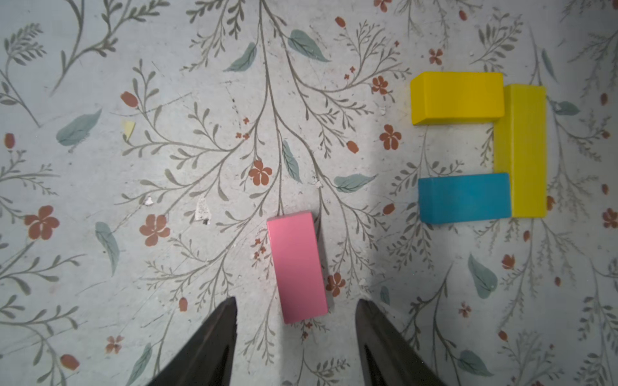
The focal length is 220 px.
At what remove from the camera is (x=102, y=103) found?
0.444 feet

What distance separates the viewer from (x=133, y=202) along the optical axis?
0.137 meters

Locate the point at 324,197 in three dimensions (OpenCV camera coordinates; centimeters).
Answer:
(1.7, 0.5, 15.1)

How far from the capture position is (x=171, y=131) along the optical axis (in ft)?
0.459

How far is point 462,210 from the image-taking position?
0.147 metres

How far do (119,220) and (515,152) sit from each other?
0.886 ft

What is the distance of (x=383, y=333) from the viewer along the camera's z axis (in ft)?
0.236

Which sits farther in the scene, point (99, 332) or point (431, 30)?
point (431, 30)

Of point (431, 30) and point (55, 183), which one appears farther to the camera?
point (431, 30)

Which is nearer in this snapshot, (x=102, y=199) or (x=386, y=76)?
(x=102, y=199)

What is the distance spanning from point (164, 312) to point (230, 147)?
0.107 metres

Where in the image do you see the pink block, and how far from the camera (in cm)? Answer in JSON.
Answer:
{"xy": [297, 267], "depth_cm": 13.2}

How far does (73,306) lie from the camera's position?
132 mm

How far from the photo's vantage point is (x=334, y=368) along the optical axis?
0.493 feet

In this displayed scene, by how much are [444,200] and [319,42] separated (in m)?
0.133

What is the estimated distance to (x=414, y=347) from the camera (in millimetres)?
157

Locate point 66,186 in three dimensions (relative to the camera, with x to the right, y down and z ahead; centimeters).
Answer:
(-14.3, -0.2, 13.2)

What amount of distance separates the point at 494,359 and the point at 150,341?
24.6 centimetres
